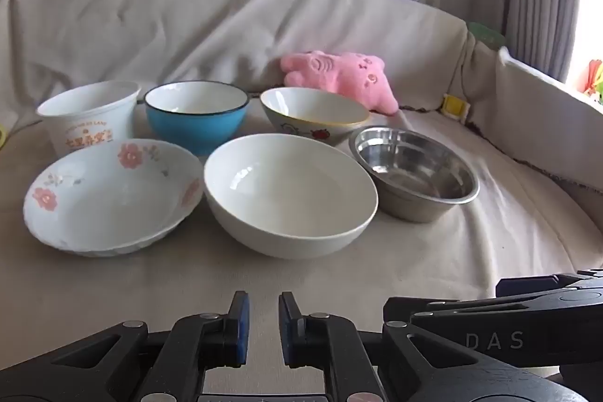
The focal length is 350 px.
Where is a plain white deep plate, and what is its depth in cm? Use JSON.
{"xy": [289, 197], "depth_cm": 36.3}
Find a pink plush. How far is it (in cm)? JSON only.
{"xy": [349, 74], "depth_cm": 64.0}
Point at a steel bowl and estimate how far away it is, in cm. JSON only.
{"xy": [422, 180], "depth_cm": 44.5}
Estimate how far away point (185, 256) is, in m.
0.308
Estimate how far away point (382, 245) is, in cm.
35.1
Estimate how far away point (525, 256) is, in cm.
36.8
